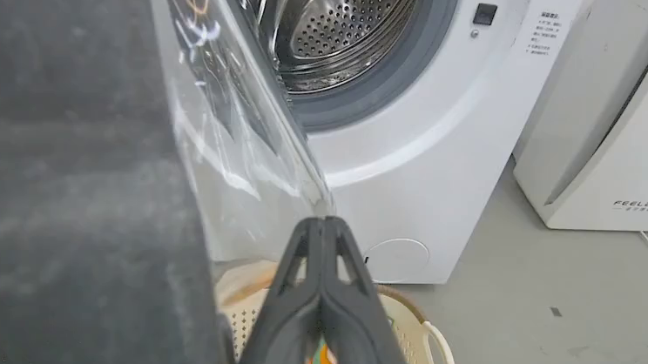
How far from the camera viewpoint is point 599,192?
850mm

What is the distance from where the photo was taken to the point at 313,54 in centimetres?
85.1

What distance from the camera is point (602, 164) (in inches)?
31.55

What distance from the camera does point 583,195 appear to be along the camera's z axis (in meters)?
0.857

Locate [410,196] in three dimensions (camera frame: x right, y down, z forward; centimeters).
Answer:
(12.0, 2.1, 60.1)

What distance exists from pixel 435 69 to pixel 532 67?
111mm

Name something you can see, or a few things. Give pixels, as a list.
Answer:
- clear glass bowl [231, 120]

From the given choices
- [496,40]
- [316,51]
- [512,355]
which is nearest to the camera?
[496,40]

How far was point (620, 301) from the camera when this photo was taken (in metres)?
0.793

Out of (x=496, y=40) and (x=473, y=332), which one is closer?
(x=496, y=40)

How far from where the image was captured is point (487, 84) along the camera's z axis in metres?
0.504

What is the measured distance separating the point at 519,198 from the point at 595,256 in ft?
0.683

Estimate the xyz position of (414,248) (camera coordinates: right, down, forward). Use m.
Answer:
(0.141, 0.107, 0.674)

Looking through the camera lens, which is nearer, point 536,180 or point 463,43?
point 463,43

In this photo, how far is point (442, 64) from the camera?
50.4cm

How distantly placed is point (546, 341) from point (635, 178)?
1.279 feet

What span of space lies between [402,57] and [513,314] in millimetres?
516

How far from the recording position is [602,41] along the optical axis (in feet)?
2.556
